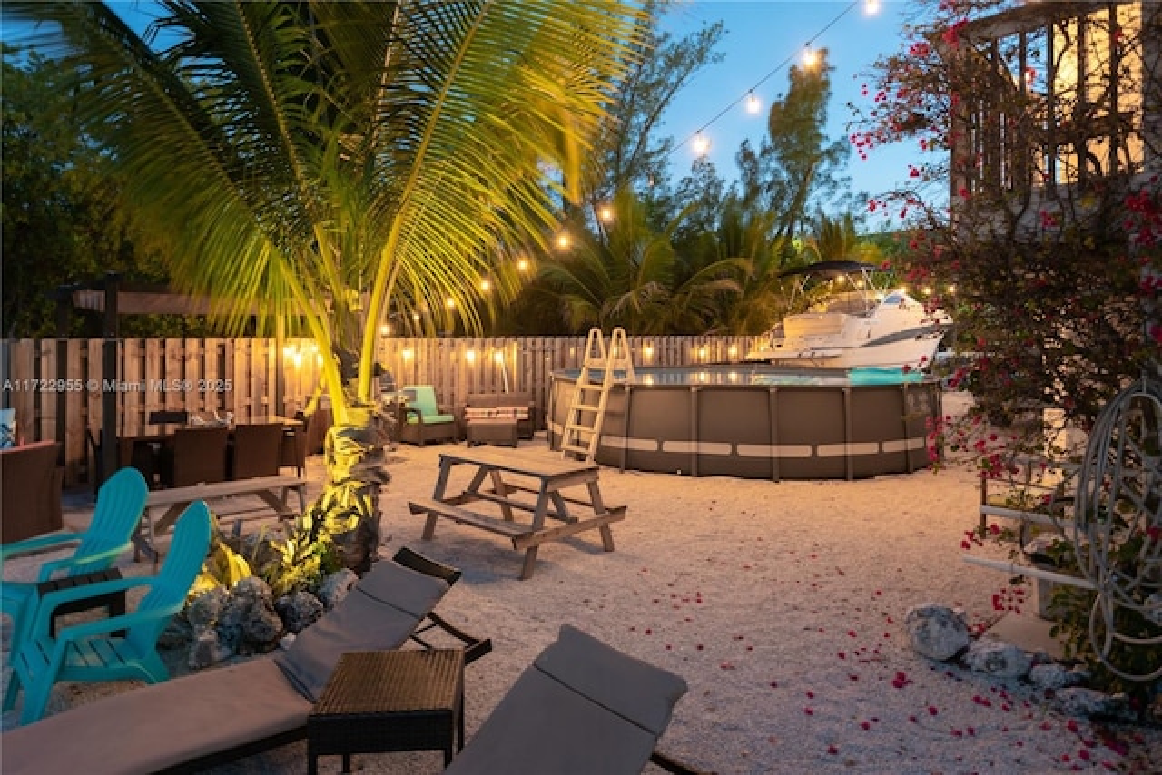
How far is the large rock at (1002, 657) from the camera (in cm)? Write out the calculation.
Edges: (967, 649), (1030, 669)
Physical size ≈ 37.1 cm
Size in the image = √((1030 − 967)² + (669 − 649)²) = 66 px
Focal length ≈ 760 px
Depth = focal length × physical size / size in the image = 760 × 37.1 / 66 = 427.2 cm
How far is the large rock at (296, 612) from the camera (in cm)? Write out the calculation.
Edges: (283, 628), (322, 604)
Physical size ≈ 30.2 cm
Size in the image = √((322 − 283)² + (628 − 604)²) = 46 px
Depth = focal length × physical size / size in the image = 760 × 30.2 / 46 = 499.0 cm
